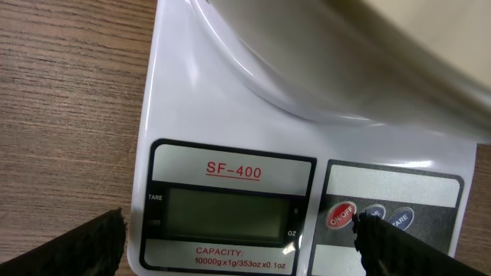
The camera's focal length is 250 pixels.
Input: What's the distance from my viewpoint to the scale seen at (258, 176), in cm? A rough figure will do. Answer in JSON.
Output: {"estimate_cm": 10}
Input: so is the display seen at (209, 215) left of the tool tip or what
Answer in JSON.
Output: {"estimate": true}
